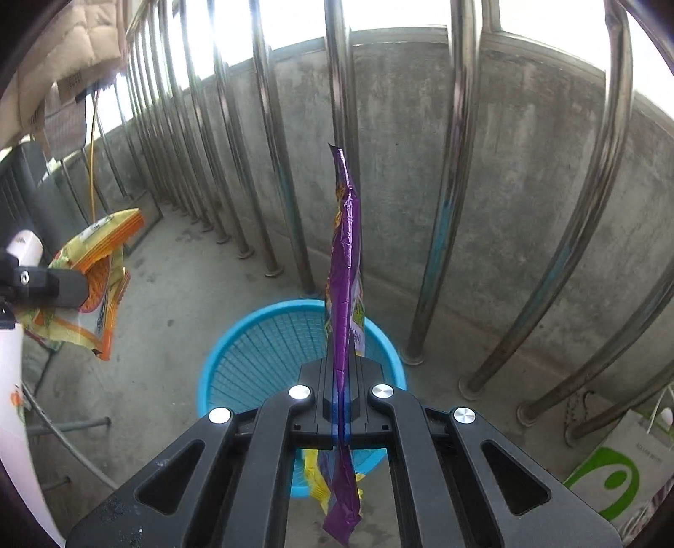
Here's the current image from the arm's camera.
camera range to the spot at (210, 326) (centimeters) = 60
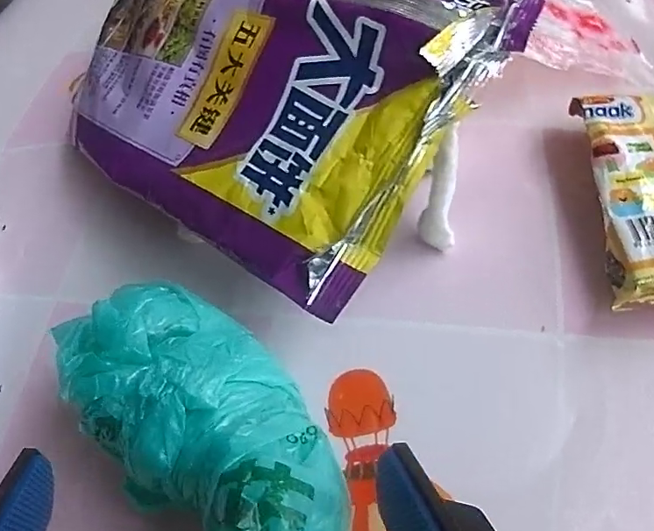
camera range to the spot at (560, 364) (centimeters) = 16
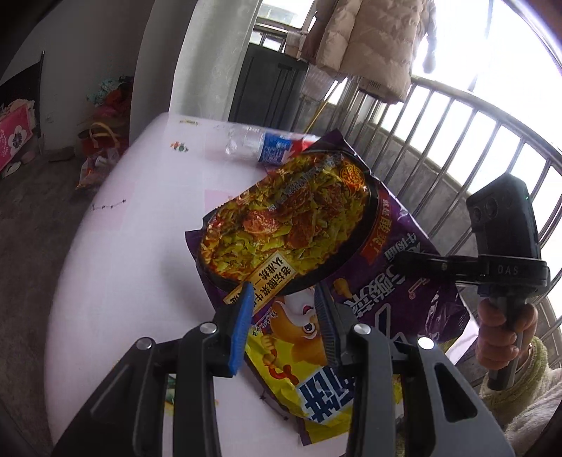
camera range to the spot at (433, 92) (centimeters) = 75
